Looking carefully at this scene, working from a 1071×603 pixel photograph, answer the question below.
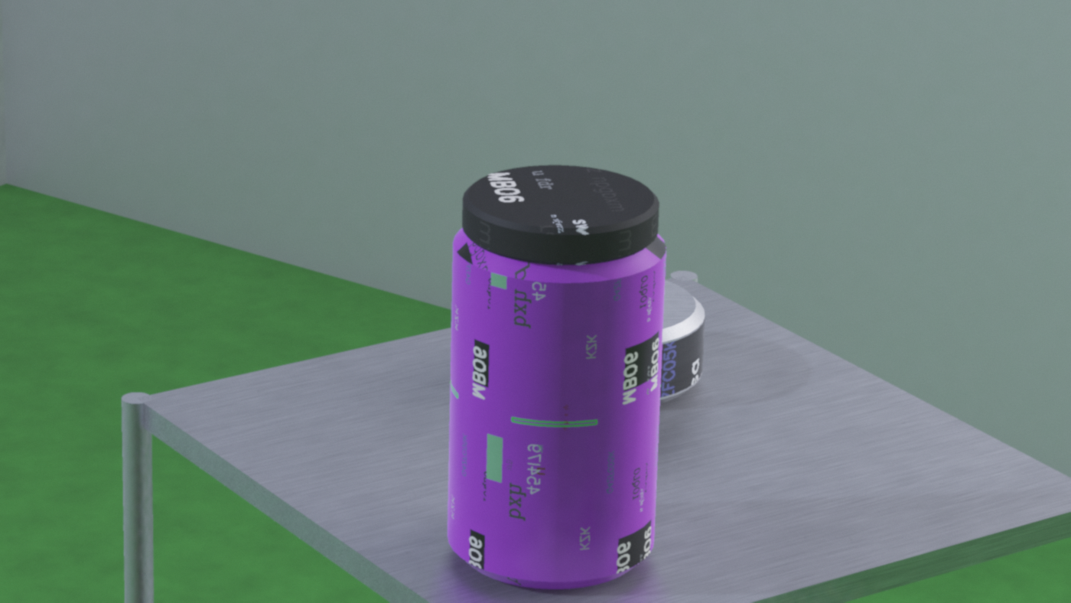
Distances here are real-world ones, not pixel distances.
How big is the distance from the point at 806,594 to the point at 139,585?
1.099 feet

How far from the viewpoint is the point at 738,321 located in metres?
1.72

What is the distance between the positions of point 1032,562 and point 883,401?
2741mm

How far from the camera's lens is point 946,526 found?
4.984 ft

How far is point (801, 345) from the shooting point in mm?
1698

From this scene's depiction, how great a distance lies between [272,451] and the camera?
1.57 m

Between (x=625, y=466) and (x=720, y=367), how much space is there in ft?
0.78

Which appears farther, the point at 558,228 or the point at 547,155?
the point at 547,155

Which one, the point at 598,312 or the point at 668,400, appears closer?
the point at 598,312

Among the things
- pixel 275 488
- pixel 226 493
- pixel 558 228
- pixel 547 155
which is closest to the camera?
pixel 558 228

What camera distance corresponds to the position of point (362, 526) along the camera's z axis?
59.23 inches

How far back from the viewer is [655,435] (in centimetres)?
145.8

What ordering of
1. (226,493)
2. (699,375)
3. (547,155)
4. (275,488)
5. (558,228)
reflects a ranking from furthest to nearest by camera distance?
(547,155), (226,493), (699,375), (275,488), (558,228)

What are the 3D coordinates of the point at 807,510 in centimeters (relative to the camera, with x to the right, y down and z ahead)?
(11.1, 8.6, 153.0)

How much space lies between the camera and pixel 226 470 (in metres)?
1.56

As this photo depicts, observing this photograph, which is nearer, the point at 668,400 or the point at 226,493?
the point at 668,400

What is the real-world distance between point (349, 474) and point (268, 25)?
3.56m

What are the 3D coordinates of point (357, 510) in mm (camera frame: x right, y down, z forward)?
(-72, 85, 1519)

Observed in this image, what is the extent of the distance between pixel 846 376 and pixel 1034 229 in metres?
2.84

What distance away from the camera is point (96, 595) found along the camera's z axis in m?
4.19

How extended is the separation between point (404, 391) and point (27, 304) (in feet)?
11.26

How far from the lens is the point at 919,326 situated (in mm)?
4604

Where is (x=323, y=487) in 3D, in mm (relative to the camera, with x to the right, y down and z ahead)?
(-87, 76, 1539)
